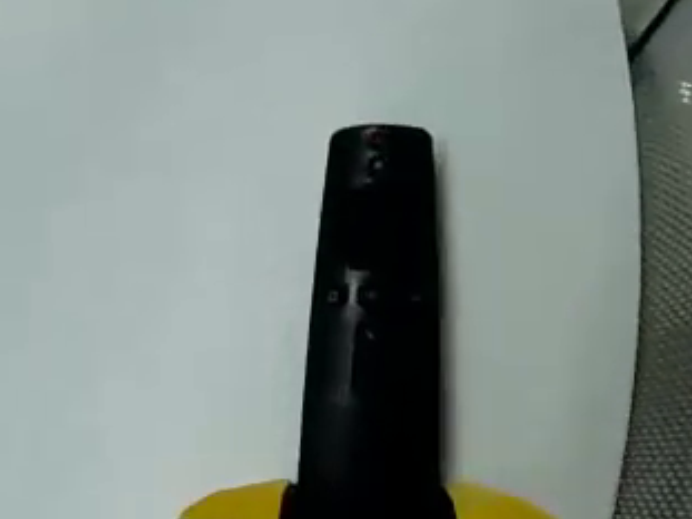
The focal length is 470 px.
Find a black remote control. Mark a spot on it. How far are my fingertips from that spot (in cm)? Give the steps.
Where the fingertips would meet: at (366, 432), depth ≈ 12.4 cm
Black remote control: at (366, 500), depth ≈ 9.9 cm
Forward = object depth - fingertip depth = 9.9 - 12.4 = -2.5 cm
Right of the fingertips ≈ 0.0 cm
Down from the fingertips ≈ 0.7 cm
Total distance = √(forward² + right² + down²) = √((-2.5)² + 0.0² + 0.7²) = 2.6 cm
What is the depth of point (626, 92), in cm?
18.9
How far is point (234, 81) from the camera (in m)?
0.197
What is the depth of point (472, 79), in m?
0.193
